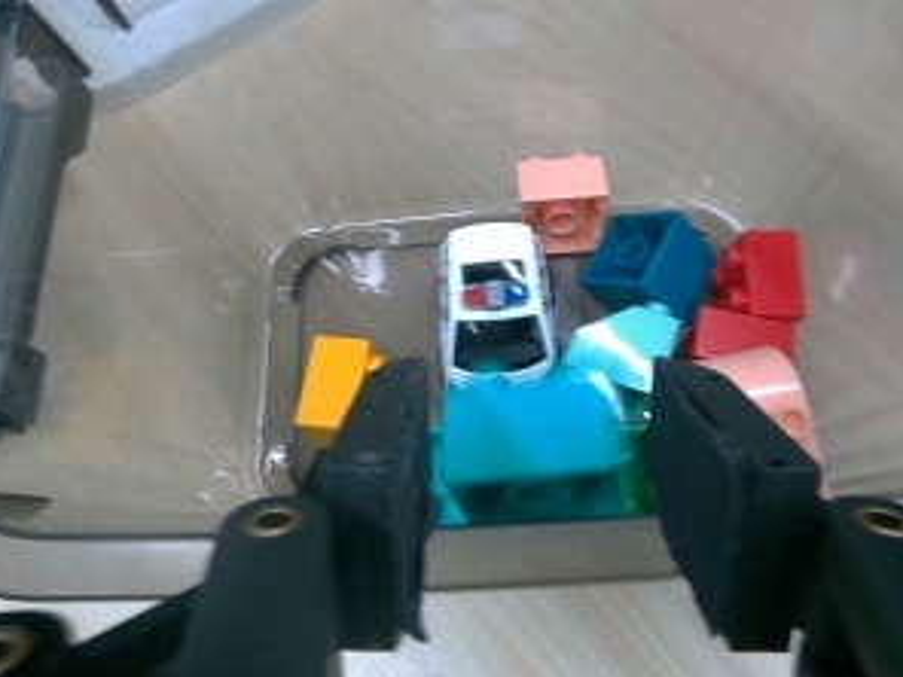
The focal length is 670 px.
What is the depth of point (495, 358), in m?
0.223
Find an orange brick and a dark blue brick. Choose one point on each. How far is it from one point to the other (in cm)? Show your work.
Orange brick: pixel (334, 382), depth ≈ 21.7 cm
Dark blue brick: pixel (645, 263), depth ≈ 23.2 cm
Difference across the image ≈ 11.3 cm
Depth difference = 23.2 - 21.7 = 1.5 cm
Straight-line distance = √(difference across the image² + depth difference²) = √(11.3² + 1.5²) = 11.4 cm
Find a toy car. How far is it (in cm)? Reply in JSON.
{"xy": [498, 297], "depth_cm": 21.5}
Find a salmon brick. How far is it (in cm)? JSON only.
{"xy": [562, 199], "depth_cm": 23.7}
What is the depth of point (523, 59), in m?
0.302
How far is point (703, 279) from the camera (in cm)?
23.7
